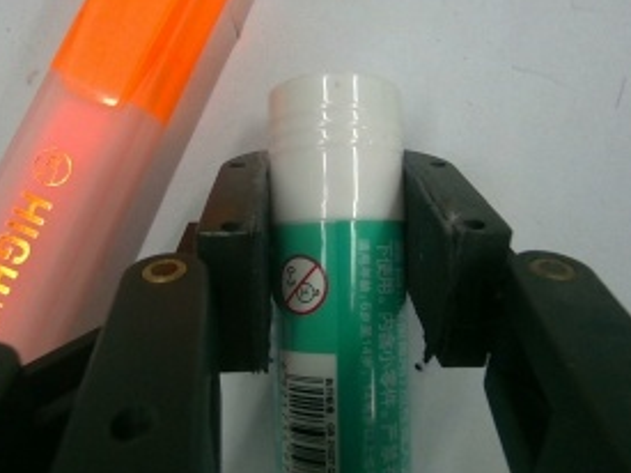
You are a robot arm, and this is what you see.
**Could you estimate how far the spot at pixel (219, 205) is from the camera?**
Approx. 8.0 centimeters.

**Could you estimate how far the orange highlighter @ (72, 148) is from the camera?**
Approx. 9.2 centimeters.

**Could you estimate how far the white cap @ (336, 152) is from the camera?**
Approx. 7.9 centimeters.

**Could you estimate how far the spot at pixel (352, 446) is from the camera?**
Approx. 7.7 centimeters.

